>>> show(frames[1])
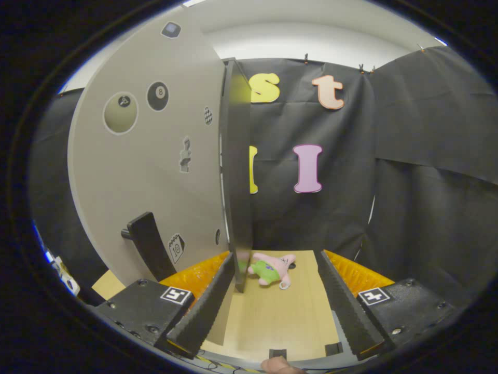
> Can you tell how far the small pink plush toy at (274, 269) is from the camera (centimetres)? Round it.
The small pink plush toy at (274, 269) sits 68cm from the camera.
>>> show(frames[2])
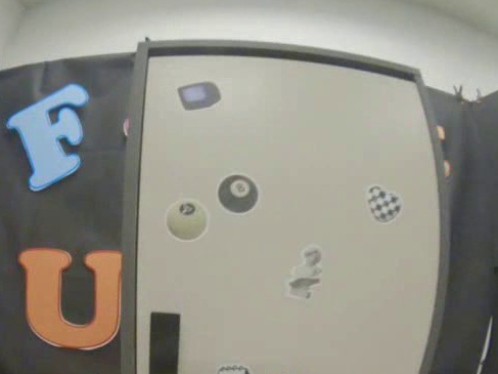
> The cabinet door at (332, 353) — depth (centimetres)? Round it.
The distance between the lens and the cabinet door at (332, 353) is 33cm.
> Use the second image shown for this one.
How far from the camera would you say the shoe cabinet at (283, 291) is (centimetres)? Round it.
The camera is separated from the shoe cabinet at (283, 291) by 34cm.
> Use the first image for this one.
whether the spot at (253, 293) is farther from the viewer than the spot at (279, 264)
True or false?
false
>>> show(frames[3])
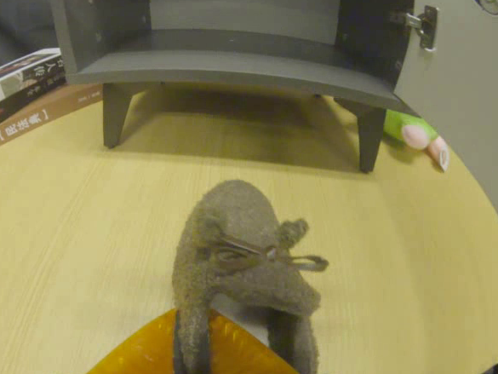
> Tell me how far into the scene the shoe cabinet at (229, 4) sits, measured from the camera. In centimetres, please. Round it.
The photo places the shoe cabinet at (229, 4) at a depth of 40cm.
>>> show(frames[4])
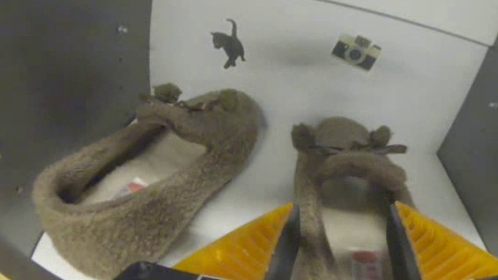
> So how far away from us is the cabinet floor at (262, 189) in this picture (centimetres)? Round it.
Relative to the camera, the cabinet floor at (262, 189) sits at a depth of 26cm.
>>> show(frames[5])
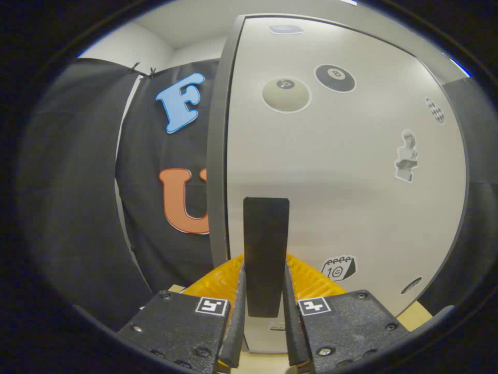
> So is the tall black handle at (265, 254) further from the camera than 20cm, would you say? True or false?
false
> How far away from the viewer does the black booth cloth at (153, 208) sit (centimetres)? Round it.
The estimated depth of the black booth cloth at (153, 208) from the camera is 68cm.
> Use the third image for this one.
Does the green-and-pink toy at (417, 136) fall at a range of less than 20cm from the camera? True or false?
false
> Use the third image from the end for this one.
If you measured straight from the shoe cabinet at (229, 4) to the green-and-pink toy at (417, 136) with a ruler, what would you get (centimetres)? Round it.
The distance of the shoe cabinet at (229, 4) from the green-and-pink toy at (417, 136) is about 41cm.
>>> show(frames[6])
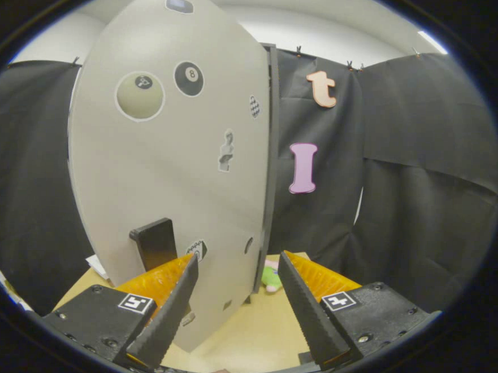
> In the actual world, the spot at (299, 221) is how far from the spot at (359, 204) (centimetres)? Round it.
A string stretched from the spot at (299, 221) to the spot at (359, 204) would measure 45cm.
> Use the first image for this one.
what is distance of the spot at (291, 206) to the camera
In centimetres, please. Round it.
From the lens, the spot at (291, 206) is about 100cm away.
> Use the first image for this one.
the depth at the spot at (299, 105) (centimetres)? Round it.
Measured from the camera, the spot at (299, 105) is 84cm away.
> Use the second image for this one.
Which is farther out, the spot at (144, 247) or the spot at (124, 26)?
For the spot at (144, 247) versus the spot at (124, 26), the deeper object is the spot at (124, 26).
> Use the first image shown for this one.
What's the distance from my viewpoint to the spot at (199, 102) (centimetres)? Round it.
From the lens, the spot at (199, 102) is about 30cm away.
